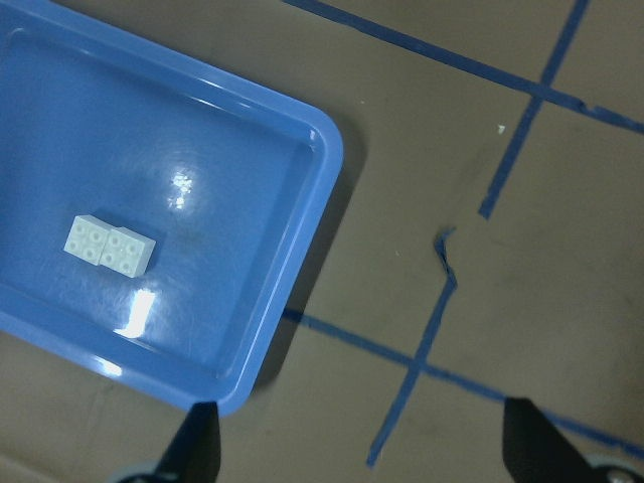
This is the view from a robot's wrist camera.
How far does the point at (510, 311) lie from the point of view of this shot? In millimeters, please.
378mm
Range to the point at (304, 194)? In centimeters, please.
38.0cm
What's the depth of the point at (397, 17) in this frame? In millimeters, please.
364mm
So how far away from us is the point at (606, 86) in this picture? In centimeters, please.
35.3cm
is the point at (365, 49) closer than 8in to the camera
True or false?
False
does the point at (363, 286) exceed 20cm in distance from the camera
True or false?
True
